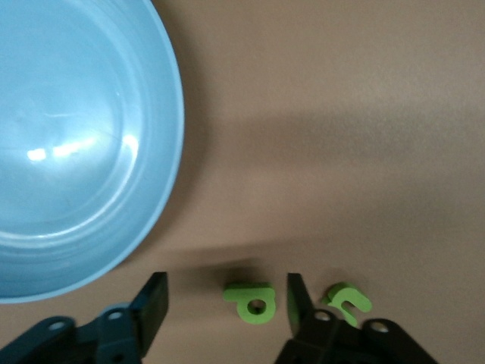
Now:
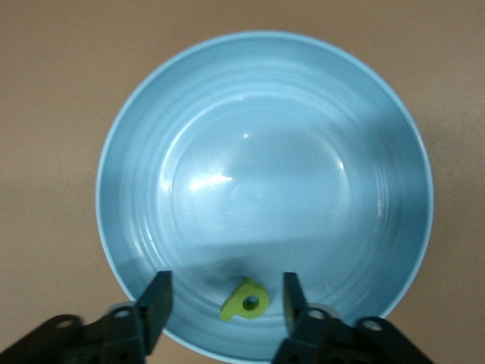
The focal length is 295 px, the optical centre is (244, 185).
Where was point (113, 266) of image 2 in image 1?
out of view
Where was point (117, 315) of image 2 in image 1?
on the gripper
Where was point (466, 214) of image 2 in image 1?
[258, 139]
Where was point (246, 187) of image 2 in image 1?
[3, 102]
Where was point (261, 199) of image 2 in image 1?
[22, 116]
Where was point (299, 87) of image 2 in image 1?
out of view
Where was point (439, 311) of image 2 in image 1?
[232, 246]
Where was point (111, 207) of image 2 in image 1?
out of view
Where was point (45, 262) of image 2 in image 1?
out of view
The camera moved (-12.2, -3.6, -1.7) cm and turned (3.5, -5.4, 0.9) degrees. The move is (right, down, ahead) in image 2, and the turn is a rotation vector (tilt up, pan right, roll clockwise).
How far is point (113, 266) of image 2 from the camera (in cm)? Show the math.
Match in image 1: out of view, so can't triangulate
Depth by eye ≈ 18.0 cm
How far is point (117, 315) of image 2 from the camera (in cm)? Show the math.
Match in image 1: it moves with the camera, so can't triangulate
Depth by eye ≈ 11.2 cm
